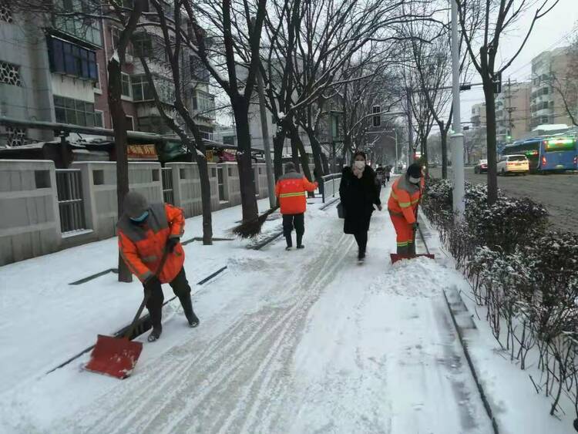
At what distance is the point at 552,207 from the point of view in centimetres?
1245

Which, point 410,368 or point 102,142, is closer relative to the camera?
point 410,368

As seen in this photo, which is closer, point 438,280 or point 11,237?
point 438,280

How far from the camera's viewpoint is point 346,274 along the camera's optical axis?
637 cm

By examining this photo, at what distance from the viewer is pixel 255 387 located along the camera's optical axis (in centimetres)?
325

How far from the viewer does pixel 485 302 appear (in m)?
4.45

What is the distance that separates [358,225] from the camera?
7.02 metres

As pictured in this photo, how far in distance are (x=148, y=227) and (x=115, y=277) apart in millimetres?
2686

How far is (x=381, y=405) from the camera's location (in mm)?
2877

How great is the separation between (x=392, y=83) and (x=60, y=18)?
1676 centimetres

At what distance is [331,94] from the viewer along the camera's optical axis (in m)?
22.0

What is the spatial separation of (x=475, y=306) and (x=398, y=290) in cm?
97

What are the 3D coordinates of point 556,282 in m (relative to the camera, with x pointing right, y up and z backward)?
(2.18, -0.53, -3.61)

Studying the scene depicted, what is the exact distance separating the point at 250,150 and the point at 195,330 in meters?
5.99

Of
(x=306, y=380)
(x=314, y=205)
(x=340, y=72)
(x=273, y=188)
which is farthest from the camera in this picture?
(x=340, y=72)

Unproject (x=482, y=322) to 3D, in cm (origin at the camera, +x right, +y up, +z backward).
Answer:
(177, -97, -405)

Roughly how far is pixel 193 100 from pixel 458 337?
27164 mm

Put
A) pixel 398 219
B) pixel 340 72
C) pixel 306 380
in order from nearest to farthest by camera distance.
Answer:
pixel 306 380 → pixel 398 219 → pixel 340 72

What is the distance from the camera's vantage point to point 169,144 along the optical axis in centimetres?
1755

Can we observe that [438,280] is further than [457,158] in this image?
No

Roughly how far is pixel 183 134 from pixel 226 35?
7.28ft

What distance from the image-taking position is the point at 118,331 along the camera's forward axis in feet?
14.3

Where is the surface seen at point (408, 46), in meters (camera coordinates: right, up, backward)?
(4.14, 5.92, -15.38)
